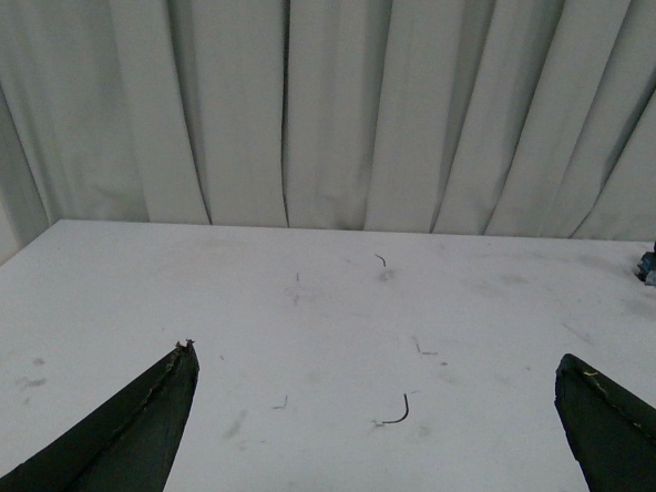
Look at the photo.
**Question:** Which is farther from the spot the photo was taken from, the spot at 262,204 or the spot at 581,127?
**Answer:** the spot at 262,204

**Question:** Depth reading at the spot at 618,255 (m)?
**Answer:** 0.668m

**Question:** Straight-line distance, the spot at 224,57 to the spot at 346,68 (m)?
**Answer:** 0.151m

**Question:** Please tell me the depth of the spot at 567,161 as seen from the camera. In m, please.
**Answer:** 0.603m

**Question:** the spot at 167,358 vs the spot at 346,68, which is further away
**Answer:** the spot at 346,68

